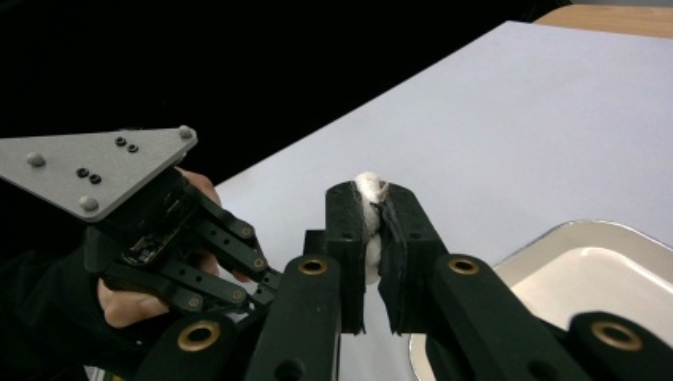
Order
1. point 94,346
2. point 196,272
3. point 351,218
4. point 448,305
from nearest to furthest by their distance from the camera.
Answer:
point 448,305 < point 351,218 < point 196,272 < point 94,346

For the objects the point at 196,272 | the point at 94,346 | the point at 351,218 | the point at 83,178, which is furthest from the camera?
the point at 94,346

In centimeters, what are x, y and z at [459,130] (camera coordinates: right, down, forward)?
(12.9, -6.3, 35.6)

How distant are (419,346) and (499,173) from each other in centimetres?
16.4

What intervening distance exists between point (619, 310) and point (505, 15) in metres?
1.339

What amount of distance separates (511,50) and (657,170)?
258mm

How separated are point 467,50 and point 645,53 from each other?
8.01 inches

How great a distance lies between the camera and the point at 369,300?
0.252 m

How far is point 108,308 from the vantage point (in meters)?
0.200

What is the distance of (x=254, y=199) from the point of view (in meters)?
0.422

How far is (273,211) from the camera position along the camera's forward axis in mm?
387

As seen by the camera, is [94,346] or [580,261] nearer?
[580,261]

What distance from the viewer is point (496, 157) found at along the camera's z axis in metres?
0.305

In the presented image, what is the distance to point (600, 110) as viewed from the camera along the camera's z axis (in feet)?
0.968

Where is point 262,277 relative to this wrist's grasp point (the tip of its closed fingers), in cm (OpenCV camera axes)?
(-5.0, 4.0, 8.3)

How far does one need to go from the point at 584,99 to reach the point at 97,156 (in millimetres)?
377

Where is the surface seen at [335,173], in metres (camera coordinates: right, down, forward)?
(0.001, -0.020, 0.391)

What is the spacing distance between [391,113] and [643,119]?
0.245 meters

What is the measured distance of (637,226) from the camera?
21.2cm

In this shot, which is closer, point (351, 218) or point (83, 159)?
point (351, 218)

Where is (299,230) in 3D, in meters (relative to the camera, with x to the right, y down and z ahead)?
(-0.035, 0.039, 0.343)

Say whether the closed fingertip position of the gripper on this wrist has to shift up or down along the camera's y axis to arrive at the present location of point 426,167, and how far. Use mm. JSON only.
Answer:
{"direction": "up", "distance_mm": 31}

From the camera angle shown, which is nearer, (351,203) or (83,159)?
(351,203)

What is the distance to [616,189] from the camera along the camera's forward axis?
0.235 metres

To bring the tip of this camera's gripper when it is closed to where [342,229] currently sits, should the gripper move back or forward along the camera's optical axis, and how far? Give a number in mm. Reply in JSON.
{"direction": "back", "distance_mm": 30}

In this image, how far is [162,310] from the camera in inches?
7.85

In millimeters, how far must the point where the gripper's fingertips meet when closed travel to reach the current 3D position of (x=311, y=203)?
257
